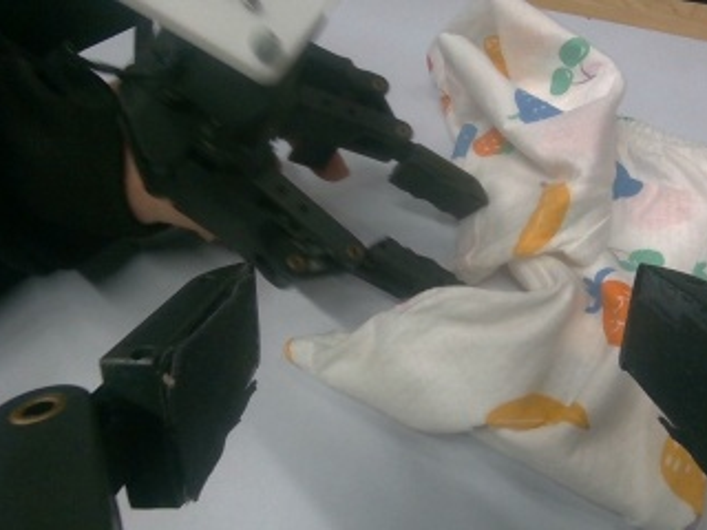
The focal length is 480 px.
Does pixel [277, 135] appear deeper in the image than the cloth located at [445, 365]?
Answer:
Yes.
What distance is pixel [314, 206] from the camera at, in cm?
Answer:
~17.5 cm.
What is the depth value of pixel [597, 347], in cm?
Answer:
~15.5 cm.
